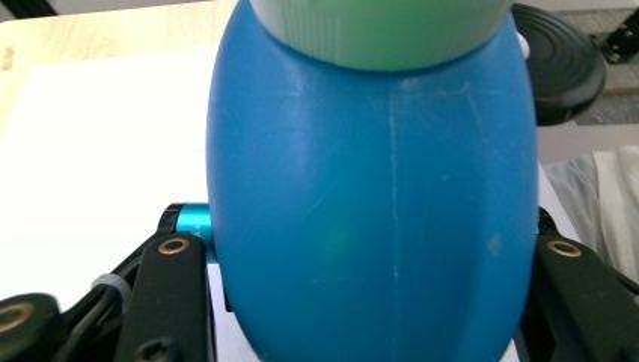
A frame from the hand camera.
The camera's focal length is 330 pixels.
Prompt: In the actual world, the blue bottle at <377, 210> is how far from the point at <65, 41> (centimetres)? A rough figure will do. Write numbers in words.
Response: Forty-eight centimetres.

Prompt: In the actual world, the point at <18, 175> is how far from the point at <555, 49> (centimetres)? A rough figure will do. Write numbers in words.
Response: Seventy-seven centimetres.

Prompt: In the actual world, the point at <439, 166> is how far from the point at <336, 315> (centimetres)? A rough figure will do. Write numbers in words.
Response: Three centimetres.

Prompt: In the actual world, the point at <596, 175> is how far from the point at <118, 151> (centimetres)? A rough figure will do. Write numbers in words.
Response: Fifty-five centimetres.

